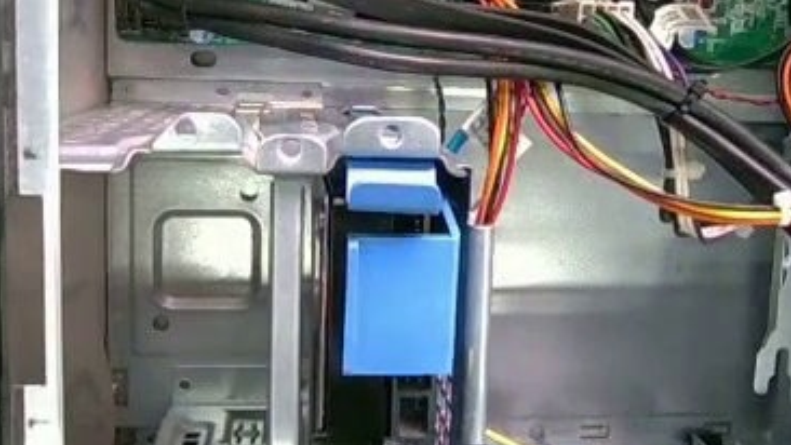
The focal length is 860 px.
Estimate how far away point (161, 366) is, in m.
0.311
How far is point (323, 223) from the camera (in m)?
0.160
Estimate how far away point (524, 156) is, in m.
0.321
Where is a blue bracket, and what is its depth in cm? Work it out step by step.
Pixel: (403, 275)
Edges: (401, 163), (401, 374)
Size in the image = 374 − 163 = 211 px
Physical size ≈ 3.9 cm
Distance from the camera = focal length × physical size / size in the image = 860 × 3.9 / 211 = 15.9 cm
